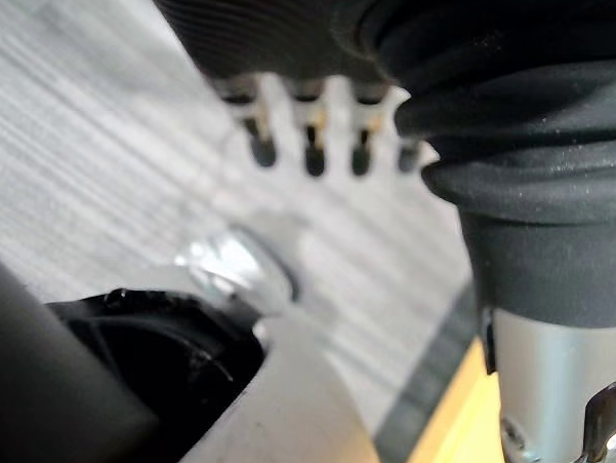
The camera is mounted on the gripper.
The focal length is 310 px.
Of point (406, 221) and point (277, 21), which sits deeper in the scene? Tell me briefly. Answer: Of point (406, 221) and point (277, 21), the one with the larger depth is point (406, 221).
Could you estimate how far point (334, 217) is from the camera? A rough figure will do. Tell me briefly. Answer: The depth of point (334, 217) is 63 centimetres.
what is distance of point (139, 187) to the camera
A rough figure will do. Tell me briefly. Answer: Point (139, 187) has a depth from the camera of 54 centimetres.
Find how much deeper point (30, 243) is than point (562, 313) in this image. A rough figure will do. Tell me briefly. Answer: Depth-wise, point (30, 243) exceeds point (562, 313) by 44 centimetres.
